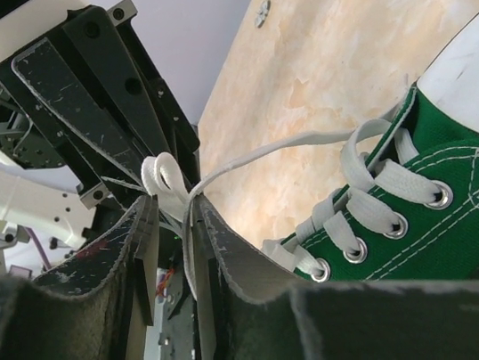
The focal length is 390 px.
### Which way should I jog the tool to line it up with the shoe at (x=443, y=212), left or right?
From what I can see, right.

